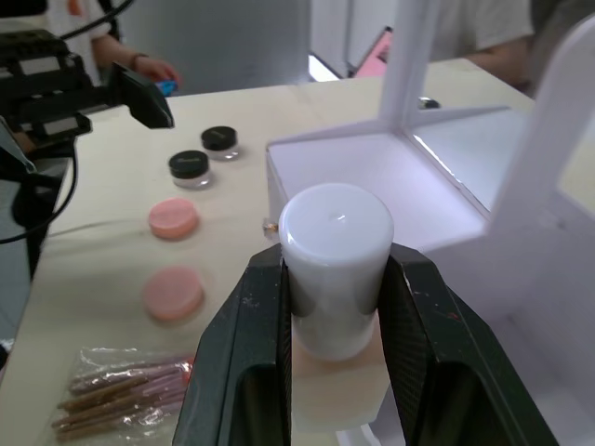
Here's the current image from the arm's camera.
the cap at (218, 138) real width: 0.05 m
viewer distance to the cap at (218, 138): 0.52 m
